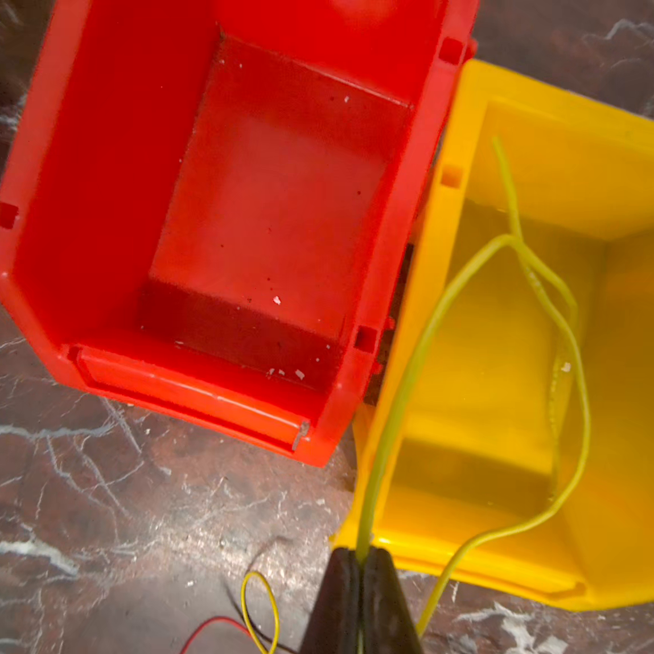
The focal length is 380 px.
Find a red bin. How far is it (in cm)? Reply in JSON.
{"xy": [223, 152], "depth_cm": 19.1}
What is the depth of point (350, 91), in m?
0.194
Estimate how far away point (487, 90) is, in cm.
12.1
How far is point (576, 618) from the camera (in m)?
0.213
